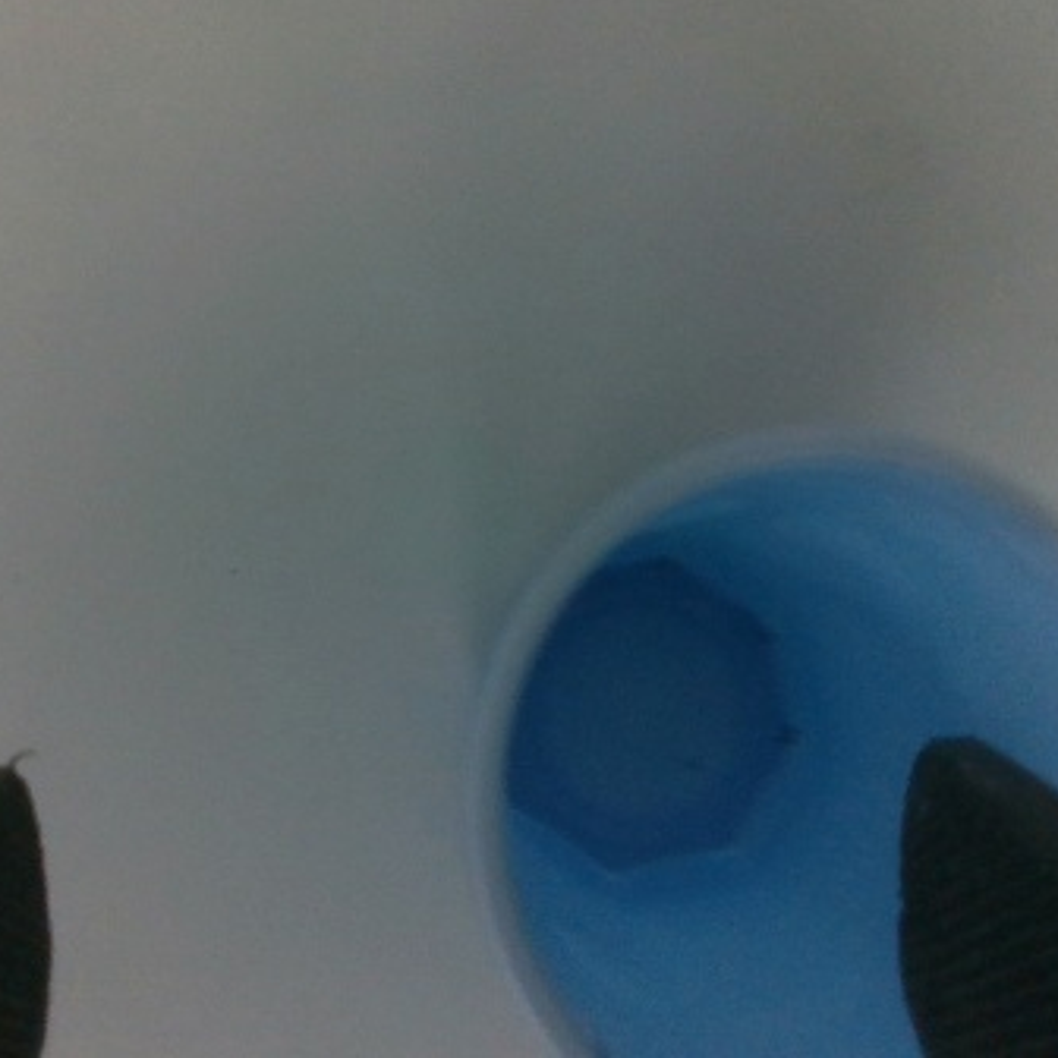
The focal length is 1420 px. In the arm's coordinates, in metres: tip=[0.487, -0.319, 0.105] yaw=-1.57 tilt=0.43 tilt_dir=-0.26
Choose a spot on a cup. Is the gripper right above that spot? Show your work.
Cup: pixel (807, 750)
Going straight down, the gripper lands at: (401, 717)
Offset right in the picture ≈ 0.059 m
Offset up in the picture ≈ -0.008 m
Picture right, in the arm's axes = (cos(yaw), sin(yaw)) = (cos(-1.57), sin(-1.57)) = (0.001, -1.000)
Picture up, in the arm's axes = (-sin(yaw), cos(yaw)) = (1.000, 0.001)
Move = offset right × picture right + offset up × picture up = 0.059 × (0.001, -1.000) + (-0.008) × (1.000, 0.001) = (-0.008, -0.059) m
Goal = tip + move = (0.487, -0.319) + (-0.008, -0.059) = (0.479, -0.378) m
Distance to move = √((-0.008)² + (-0.059)²) = 0.060 m
Lined up (within 0.02 m)? 0.060 ≥ 0.02, so no
